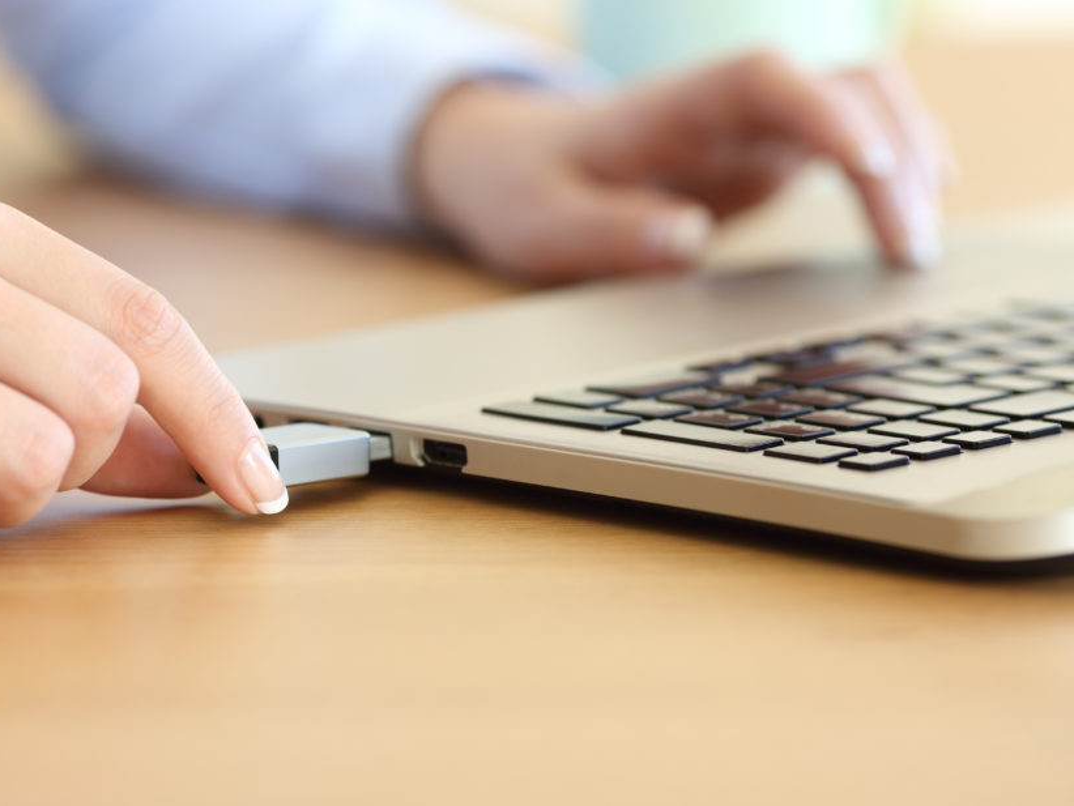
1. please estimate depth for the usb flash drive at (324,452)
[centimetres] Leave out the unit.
43.5
